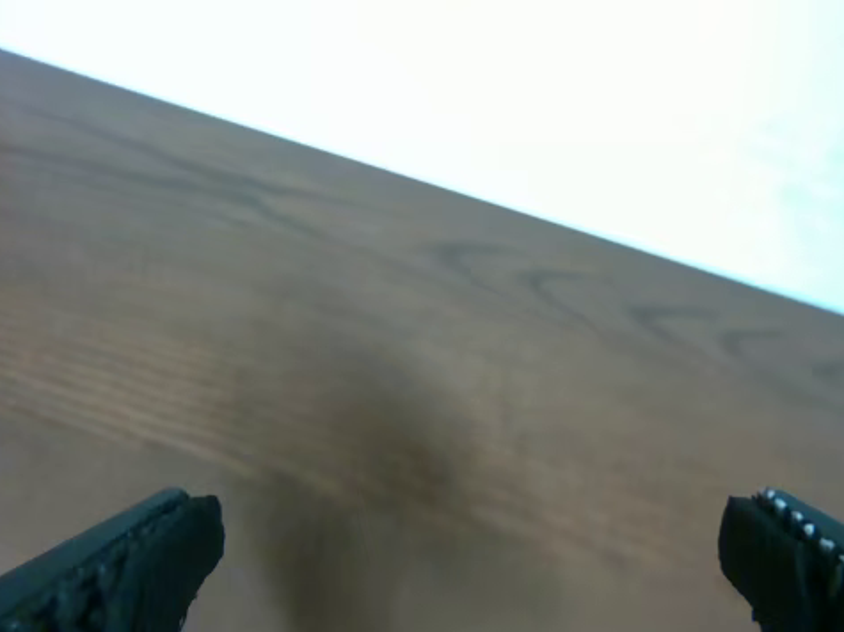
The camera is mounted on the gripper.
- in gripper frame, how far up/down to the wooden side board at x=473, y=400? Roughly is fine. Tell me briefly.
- It's 0.17 m down in the gripper's frame.
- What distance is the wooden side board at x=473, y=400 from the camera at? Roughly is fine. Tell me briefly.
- Its depth is about 0.44 m.
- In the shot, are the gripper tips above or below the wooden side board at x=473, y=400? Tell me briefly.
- The gripper tips appear below the wooden side board at x=473, y=400 in the shot.
